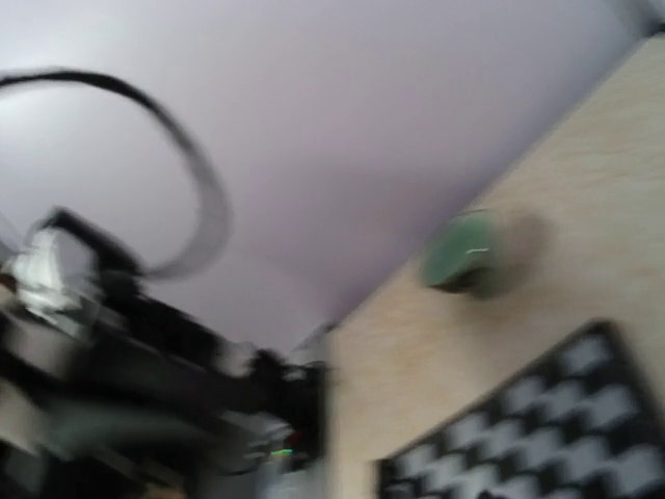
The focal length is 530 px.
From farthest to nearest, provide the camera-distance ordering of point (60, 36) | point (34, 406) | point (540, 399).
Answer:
point (60, 36) > point (540, 399) > point (34, 406)

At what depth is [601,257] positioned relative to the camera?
50.5 centimetres

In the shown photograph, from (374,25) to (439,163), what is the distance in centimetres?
24.2

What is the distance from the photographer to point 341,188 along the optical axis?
0.86 meters

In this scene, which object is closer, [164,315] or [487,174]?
[164,315]

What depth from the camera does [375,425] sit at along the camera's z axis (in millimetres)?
611

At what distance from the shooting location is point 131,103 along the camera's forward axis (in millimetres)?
788

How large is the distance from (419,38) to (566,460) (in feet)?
2.05

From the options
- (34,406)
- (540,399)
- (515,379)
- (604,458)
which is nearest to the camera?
(34,406)

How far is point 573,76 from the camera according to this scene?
0.80 meters

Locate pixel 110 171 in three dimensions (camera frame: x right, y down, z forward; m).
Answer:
(-0.360, -0.131, 0.839)

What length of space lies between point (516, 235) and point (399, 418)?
0.27 metres

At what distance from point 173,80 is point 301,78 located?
0.649ft

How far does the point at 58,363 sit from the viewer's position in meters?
0.18

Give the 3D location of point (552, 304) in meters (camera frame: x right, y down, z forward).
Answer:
(0.230, 0.056, 0.517)

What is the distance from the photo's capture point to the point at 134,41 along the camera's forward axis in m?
0.74

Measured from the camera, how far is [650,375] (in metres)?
0.37

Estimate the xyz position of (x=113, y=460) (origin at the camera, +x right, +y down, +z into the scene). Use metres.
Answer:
(-0.084, 0.083, 0.192)

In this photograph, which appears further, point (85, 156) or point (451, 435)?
point (85, 156)

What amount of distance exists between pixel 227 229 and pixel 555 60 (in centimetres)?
60.8

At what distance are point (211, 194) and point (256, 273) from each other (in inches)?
6.42

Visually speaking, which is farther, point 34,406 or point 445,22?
point 445,22

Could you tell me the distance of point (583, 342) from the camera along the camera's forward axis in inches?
16.98
